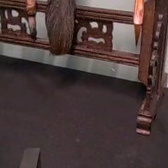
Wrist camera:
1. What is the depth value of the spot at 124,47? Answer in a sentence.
The camera is separated from the spot at 124,47 by 40 centimeters.
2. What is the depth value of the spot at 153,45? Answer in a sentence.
The camera is separated from the spot at 153,45 by 32 centimeters.
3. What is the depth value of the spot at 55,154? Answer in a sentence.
The camera is separated from the spot at 55,154 by 31 centimeters.
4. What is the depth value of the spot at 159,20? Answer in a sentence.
The camera is separated from the spot at 159,20 by 32 centimeters.
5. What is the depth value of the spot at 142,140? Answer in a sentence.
The camera is separated from the spot at 142,140 by 32 centimeters.
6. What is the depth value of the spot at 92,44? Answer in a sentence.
The camera is separated from the spot at 92,44 by 37 centimeters.
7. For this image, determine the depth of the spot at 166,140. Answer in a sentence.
The camera sees the spot at 166,140 at a depth of 32 centimeters.
